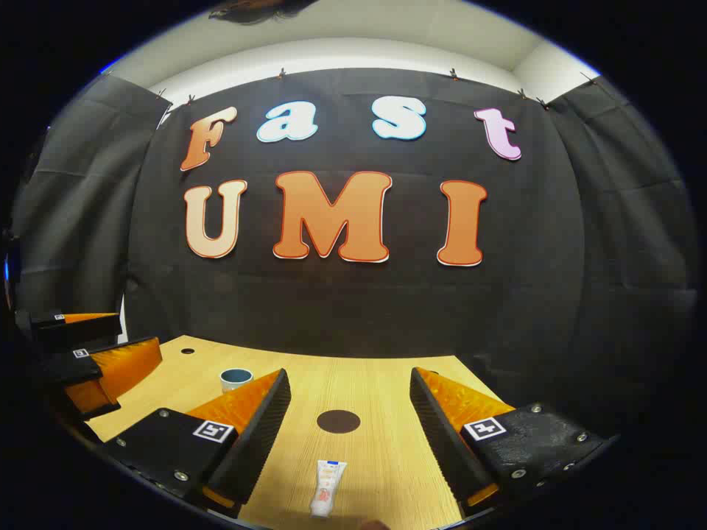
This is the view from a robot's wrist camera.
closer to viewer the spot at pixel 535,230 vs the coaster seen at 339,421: coaster seen at 339,421
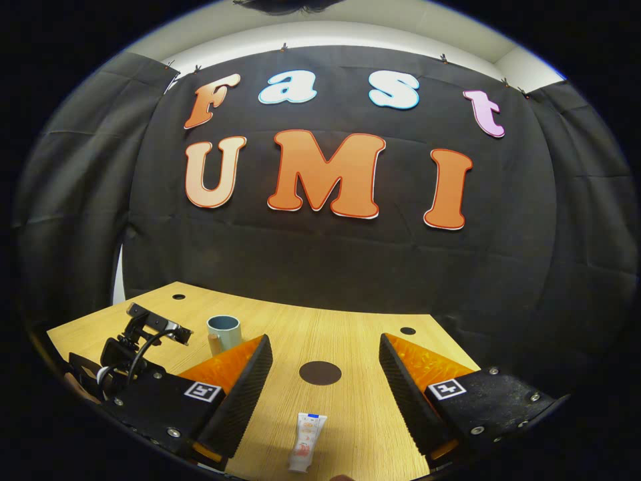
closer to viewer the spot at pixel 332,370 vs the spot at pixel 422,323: spot at pixel 332,370
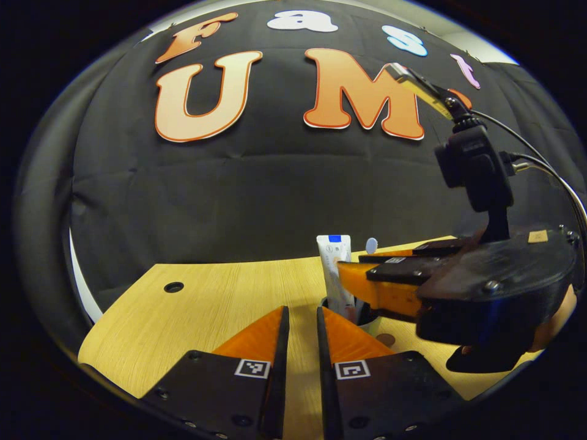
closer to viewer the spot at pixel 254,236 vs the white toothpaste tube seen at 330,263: white toothpaste tube seen at 330,263
